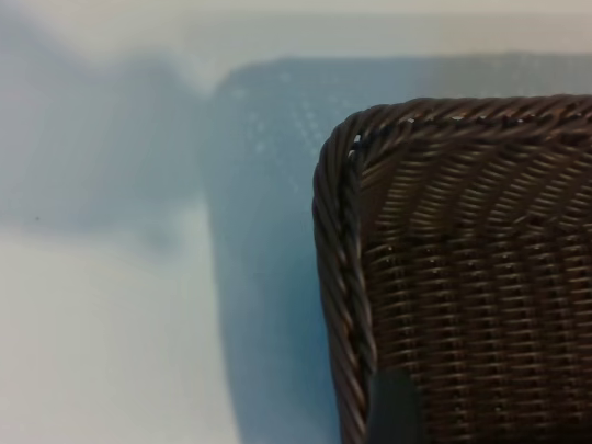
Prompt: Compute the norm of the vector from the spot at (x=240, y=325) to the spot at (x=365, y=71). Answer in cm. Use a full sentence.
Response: Measured point to point, the spot at (x=240, y=325) and the spot at (x=365, y=71) are 17 cm apart.

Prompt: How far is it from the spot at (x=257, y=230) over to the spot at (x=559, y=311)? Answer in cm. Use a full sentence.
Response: The spot at (x=257, y=230) and the spot at (x=559, y=311) sit about 18 cm from each other.

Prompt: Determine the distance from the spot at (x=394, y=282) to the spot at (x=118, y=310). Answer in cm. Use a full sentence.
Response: From the spot at (x=394, y=282) to the spot at (x=118, y=310) it is 14 cm.

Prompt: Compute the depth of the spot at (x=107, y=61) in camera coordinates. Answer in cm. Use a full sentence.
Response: The spot at (x=107, y=61) has a depth from the camera of 31 cm.

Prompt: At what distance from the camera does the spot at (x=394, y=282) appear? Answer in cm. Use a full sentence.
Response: The range from the camera to the spot at (x=394, y=282) is 31 cm.

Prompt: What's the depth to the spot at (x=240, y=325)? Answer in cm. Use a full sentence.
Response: The distance from the camera to the spot at (x=240, y=325) comes out to 30 cm.

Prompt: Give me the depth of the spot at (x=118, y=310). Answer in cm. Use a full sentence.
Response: The estimated depth of the spot at (x=118, y=310) from the camera is 29 cm.

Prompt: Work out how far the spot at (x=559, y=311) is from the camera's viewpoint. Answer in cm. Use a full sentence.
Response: The photo places the spot at (x=559, y=311) at a depth of 33 cm.

